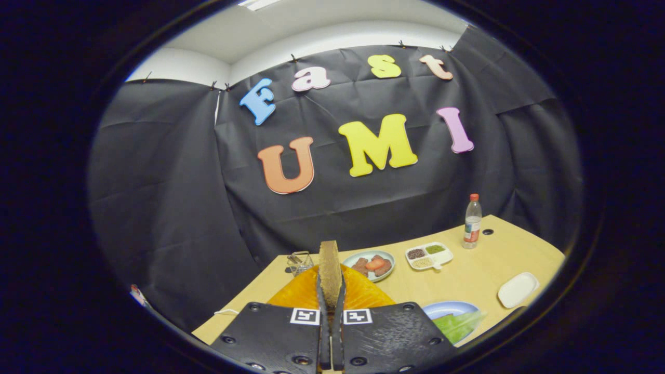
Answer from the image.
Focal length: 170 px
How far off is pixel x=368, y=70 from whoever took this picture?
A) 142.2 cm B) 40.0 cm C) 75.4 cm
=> C
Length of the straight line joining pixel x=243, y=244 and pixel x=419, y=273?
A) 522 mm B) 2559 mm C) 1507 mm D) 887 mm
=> D
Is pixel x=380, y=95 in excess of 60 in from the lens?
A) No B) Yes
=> A
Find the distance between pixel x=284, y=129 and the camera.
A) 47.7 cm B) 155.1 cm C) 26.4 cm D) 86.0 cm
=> D
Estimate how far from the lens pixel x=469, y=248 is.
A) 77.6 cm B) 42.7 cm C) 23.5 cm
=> B
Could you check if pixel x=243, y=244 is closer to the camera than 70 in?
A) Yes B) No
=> A
